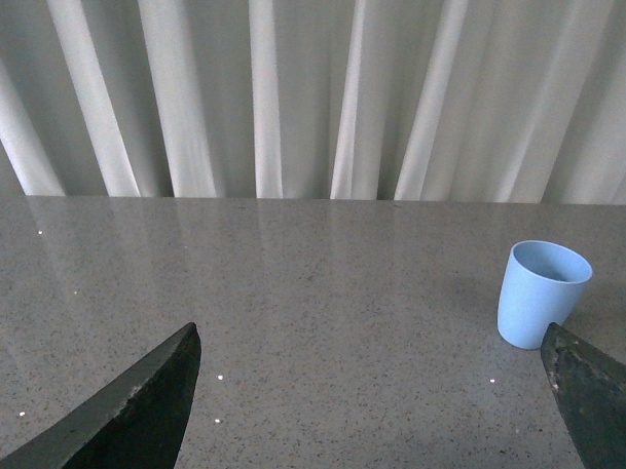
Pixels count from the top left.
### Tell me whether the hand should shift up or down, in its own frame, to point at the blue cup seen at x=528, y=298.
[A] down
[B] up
[A]

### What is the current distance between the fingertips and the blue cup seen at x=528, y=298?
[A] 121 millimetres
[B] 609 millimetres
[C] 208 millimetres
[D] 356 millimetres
[D]

